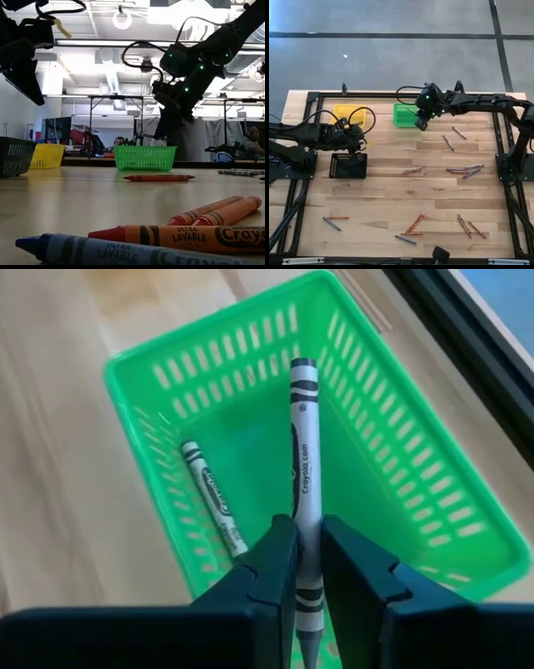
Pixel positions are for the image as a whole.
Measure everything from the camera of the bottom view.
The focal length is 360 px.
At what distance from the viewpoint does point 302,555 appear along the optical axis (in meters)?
0.098

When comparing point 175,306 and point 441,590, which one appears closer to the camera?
point 441,590

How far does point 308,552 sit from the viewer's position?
0.099m

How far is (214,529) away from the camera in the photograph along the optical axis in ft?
0.618

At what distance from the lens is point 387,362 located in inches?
5.98

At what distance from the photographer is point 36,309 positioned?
241 millimetres

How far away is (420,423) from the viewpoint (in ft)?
0.488

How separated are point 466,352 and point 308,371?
147 millimetres

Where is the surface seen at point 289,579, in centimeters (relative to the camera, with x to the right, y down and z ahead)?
(0.5, 2.3, 7.4)

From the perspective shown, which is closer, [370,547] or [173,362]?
[370,547]

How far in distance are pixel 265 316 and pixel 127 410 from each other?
77 millimetres

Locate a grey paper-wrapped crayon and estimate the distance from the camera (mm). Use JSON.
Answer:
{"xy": [302, 459], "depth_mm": 104}

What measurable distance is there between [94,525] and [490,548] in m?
0.186

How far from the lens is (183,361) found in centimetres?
17.0

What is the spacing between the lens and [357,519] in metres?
0.183

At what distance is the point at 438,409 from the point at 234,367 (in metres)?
0.117

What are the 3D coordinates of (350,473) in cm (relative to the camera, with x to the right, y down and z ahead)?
(4.4, 0.2, 19.0)

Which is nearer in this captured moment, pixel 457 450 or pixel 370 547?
pixel 370 547
